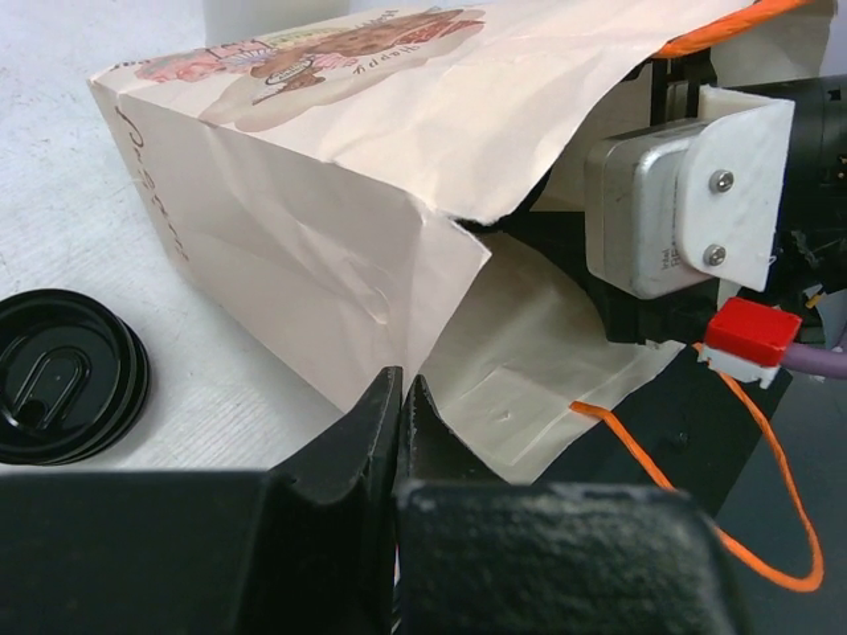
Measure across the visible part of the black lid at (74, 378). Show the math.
Actual span ≈ 8.7 cm
Endpoints: (74, 293), (74, 461)
Apparent span = 461 - 293 = 168 px
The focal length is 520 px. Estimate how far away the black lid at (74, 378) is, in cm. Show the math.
Depth = focal length · actual span / apparent span = 520 · 8.7 / 168 = 26.9 cm
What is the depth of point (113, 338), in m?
0.28
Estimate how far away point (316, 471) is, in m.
0.08
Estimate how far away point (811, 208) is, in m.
0.17
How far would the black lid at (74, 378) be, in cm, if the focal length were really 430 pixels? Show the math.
Depth = focal length · actual span / apparent span = 430 · 8.7 / 168 = 22.3 cm
